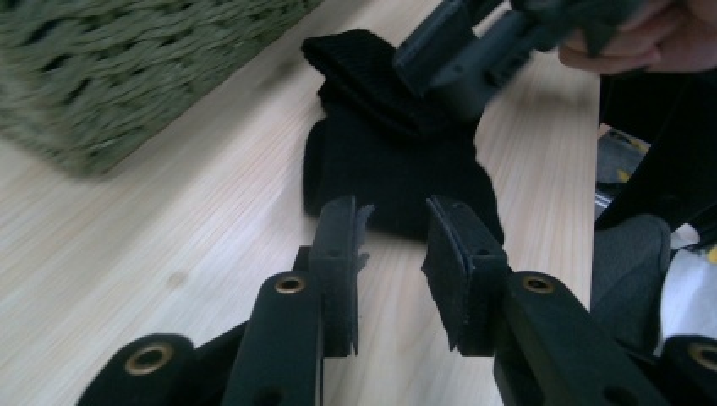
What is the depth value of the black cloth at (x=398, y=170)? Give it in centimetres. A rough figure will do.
16
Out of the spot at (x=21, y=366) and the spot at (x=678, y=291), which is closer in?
spot at (x=21, y=366)
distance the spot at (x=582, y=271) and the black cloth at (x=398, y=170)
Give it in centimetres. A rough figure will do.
10
